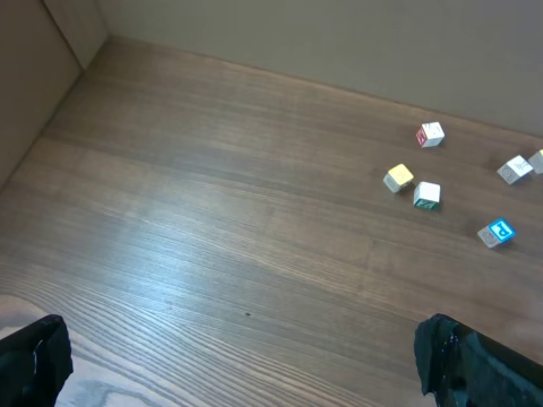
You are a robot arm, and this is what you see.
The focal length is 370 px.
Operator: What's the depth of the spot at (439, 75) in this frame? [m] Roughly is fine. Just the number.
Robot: 0.62
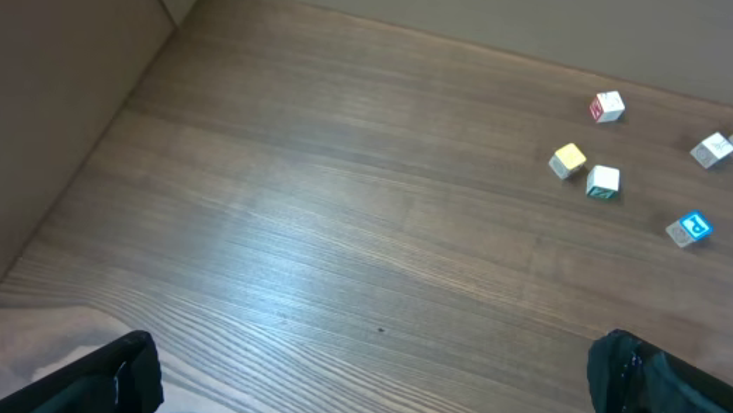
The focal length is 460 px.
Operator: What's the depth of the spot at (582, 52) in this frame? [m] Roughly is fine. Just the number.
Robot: 0.64
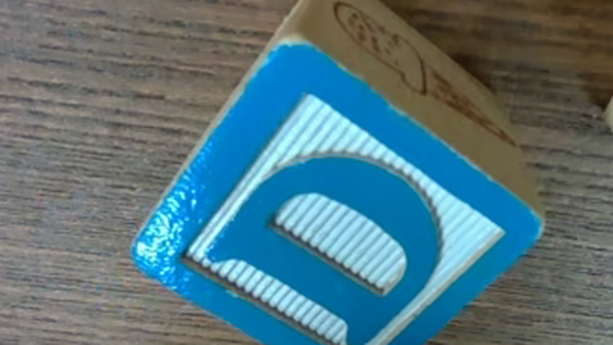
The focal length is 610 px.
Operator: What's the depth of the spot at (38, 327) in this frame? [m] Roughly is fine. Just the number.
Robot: 0.11
